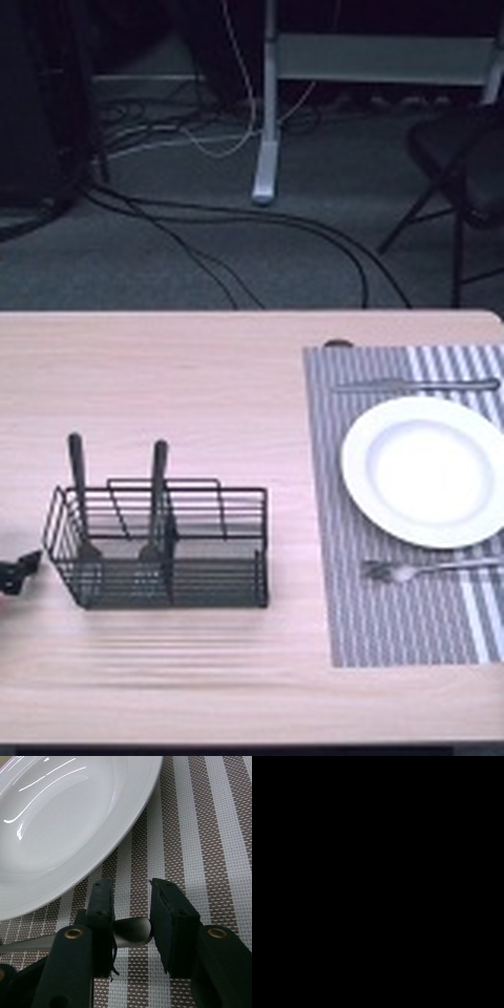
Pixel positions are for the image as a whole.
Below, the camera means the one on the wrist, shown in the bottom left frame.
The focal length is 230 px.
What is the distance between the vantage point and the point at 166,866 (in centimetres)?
14.5

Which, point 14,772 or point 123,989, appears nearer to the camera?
point 123,989

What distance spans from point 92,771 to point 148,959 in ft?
0.578

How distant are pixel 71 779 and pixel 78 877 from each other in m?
0.146

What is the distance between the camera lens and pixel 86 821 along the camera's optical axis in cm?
19.0

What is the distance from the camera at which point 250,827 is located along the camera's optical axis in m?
0.133

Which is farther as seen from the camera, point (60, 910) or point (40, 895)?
point (60, 910)

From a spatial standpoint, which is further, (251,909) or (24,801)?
(24,801)

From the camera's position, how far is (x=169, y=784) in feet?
0.575

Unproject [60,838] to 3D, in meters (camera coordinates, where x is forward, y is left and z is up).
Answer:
(0.196, 0.057, 0.038)

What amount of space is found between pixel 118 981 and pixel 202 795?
0.429 ft

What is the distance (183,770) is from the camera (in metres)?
0.176

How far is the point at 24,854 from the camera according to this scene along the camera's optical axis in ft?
0.677

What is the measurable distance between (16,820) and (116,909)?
16.0 cm

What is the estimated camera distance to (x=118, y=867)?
16.1 centimetres

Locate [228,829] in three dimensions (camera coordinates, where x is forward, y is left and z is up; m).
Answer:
(0.139, -0.060, 0.031)

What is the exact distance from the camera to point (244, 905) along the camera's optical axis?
0.117m
